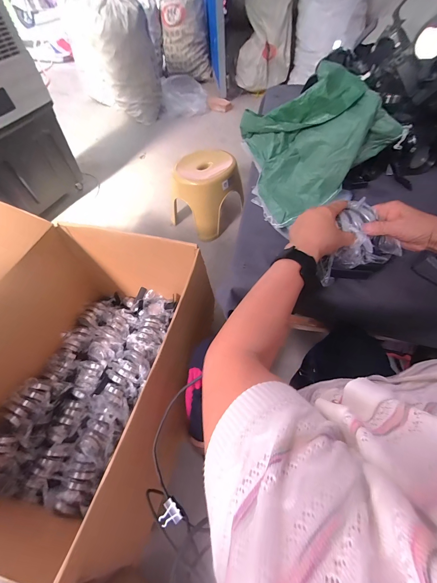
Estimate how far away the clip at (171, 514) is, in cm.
40.0
